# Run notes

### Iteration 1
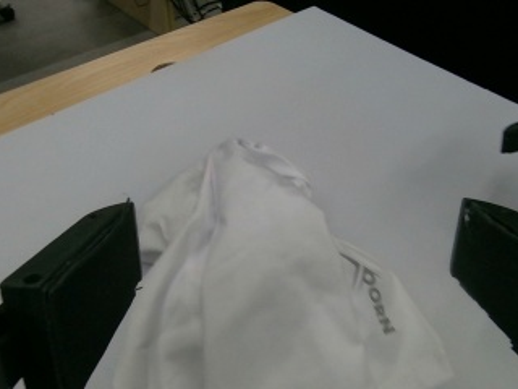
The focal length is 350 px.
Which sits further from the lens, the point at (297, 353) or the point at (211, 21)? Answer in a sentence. Seen from the camera, of the point at (211, 21) and the point at (297, 353) the further one is the point at (211, 21).
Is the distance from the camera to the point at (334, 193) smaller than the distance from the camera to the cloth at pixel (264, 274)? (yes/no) No
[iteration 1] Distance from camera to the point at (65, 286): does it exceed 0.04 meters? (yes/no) Yes

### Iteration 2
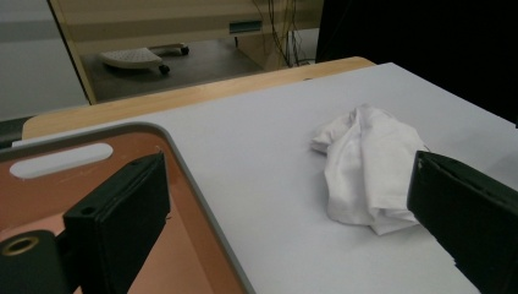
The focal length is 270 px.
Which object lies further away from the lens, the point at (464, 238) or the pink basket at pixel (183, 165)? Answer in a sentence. In this photo, of the point at (464, 238) and the pink basket at pixel (183, 165), the more distant one is the pink basket at pixel (183, 165).
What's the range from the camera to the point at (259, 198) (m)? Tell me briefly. The camera depth at the point at (259, 198) is 0.330 meters.
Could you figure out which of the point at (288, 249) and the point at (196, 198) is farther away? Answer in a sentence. In this photo, of the point at (288, 249) and the point at (196, 198), the more distant one is the point at (288, 249).
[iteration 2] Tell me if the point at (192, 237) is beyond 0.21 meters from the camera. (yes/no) Yes
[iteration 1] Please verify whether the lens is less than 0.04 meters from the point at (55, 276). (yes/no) No
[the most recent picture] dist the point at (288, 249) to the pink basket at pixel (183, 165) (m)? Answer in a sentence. The point at (288, 249) and the pink basket at pixel (183, 165) sit about 0.142 meters from each other.
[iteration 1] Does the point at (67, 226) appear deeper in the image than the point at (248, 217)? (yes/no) Yes
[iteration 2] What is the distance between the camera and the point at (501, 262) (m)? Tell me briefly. The depth of the point at (501, 262) is 0.062 meters.
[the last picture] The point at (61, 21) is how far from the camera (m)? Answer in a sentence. The point at (61, 21) has a depth from the camera of 1.102 meters.
